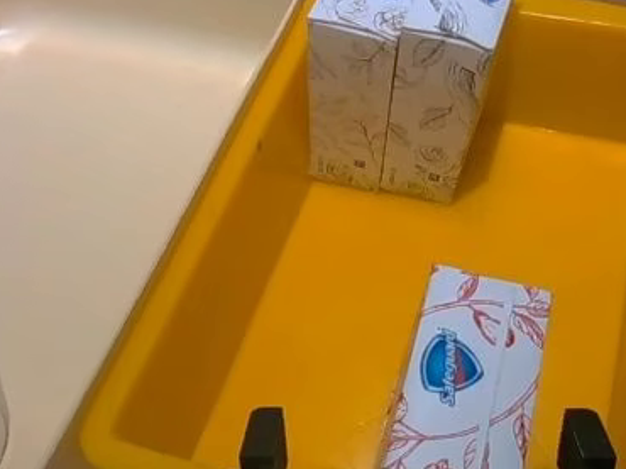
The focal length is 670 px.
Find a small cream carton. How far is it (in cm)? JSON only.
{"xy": [364, 4], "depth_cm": 24.7}
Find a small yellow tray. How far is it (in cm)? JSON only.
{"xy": [281, 300], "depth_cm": 30.2}
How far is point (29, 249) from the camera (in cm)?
32.9
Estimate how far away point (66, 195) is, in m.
0.34
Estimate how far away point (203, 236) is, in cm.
24.0
